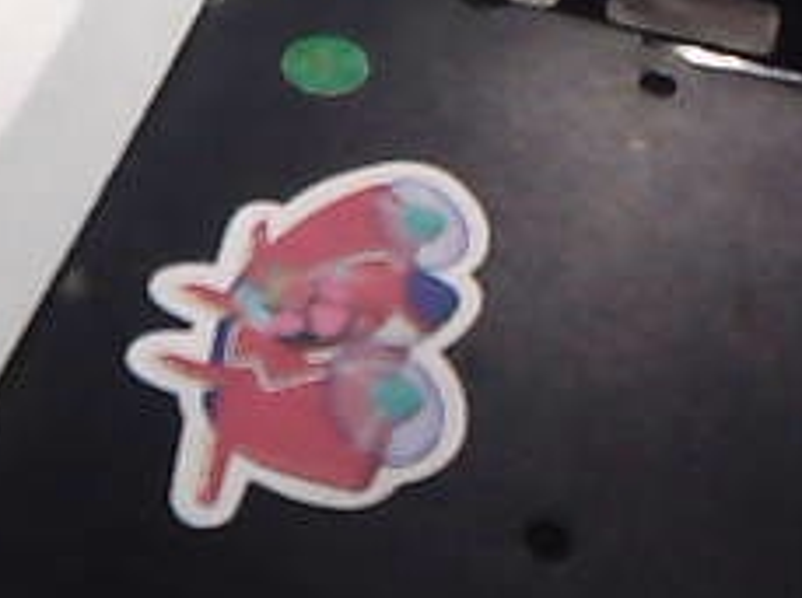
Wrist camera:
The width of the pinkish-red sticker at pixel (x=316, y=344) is 3.4 cm.
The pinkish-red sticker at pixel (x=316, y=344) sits 16.1 cm from the camera.
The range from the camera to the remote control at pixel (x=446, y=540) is 14.7 cm.
